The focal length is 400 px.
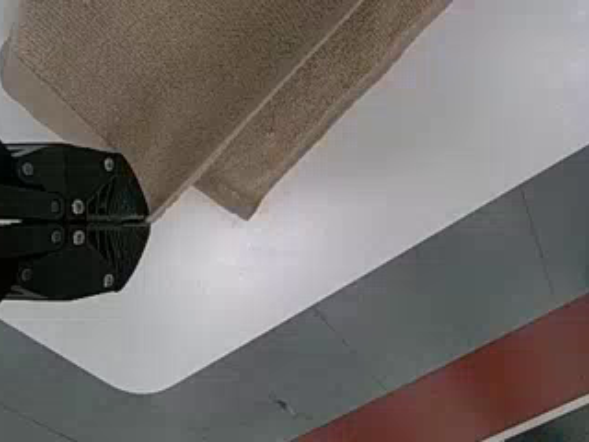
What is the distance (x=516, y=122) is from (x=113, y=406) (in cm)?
181.3

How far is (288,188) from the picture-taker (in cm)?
29.3

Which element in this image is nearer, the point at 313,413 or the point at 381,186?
the point at 381,186

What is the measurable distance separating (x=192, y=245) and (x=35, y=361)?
153.6 centimetres

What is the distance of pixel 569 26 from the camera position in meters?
0.263

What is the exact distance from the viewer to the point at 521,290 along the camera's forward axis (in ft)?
5.486

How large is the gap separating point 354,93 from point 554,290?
1.839m

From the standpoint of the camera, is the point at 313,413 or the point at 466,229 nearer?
the point at 466,229

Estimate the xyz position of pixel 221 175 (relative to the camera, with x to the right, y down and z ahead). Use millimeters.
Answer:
(-50, -31, 275)

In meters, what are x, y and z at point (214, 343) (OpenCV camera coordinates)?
(-0.074, 0.113, 0.366)

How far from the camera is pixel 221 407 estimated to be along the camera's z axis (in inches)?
68.46

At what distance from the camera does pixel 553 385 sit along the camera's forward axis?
213.3 cm

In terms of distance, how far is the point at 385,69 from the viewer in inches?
9.90

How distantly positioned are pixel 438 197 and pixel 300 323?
1290mm

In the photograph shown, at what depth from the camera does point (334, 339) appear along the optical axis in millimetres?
1628

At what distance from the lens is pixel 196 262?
315 mm

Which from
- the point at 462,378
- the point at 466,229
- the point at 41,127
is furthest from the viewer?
the point at 462,378

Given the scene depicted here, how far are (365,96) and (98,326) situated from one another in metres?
0.283

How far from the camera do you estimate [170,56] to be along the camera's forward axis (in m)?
0.223

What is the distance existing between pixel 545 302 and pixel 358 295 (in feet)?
2.875

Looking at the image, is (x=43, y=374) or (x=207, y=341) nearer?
(x=207, y=341)

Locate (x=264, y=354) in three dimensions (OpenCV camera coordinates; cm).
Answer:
(-12.3, 53.7, 160.4)

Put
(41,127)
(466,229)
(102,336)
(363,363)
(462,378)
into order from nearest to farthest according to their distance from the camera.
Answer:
(41,127), (102,336), (466,229), (363,363), (462,378)
